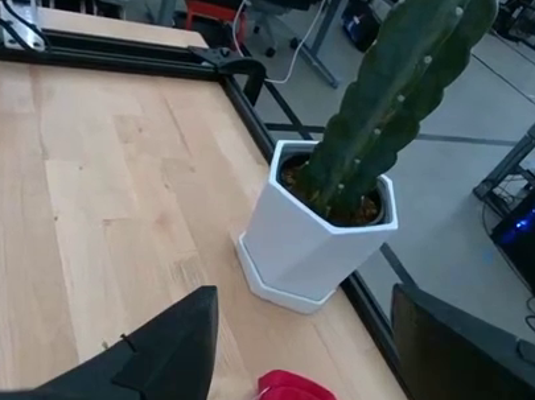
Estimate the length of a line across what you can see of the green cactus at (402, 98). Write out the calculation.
True size ≈ 6.5 cm
Endpoints: (358, 72), (428, 114)
Size in the image = √((428 − 358)² + (114 − 72)²) = 82 px
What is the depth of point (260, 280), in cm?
45.3
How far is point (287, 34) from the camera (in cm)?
354.3
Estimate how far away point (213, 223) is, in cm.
51.7
